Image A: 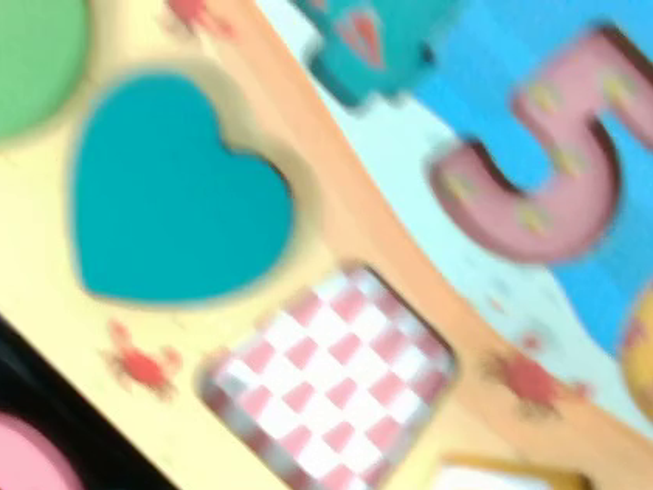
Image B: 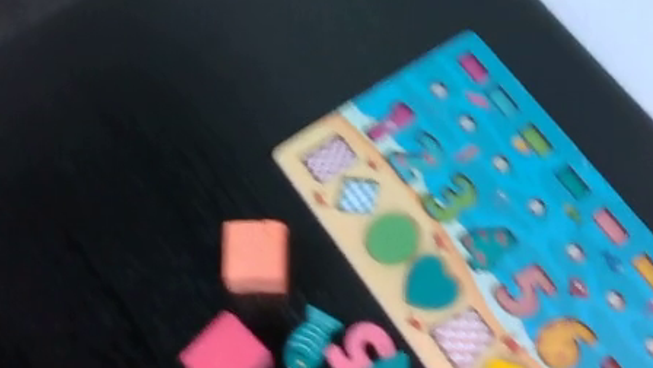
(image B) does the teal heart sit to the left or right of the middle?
Right
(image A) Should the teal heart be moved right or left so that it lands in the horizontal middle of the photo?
Right
